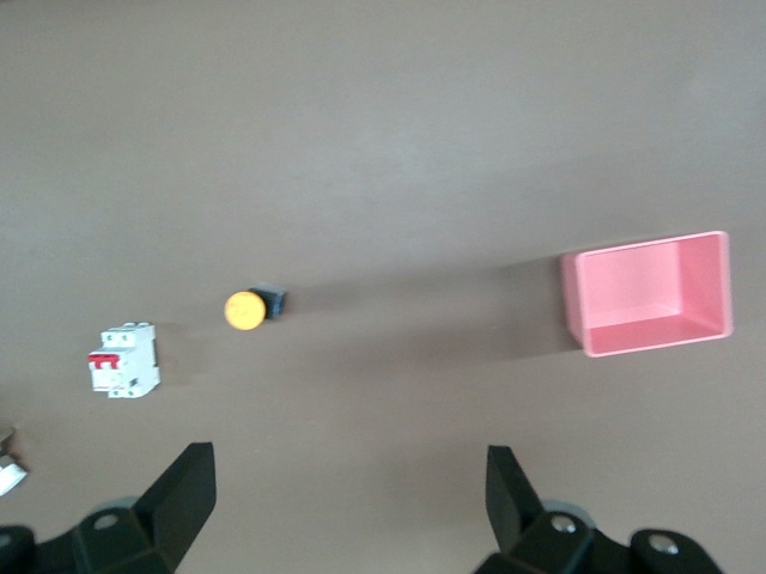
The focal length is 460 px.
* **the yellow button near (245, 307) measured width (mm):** 41
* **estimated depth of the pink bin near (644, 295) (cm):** 52.6
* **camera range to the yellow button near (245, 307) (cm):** 46.2
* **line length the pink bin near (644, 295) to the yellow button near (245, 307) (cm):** 44.0
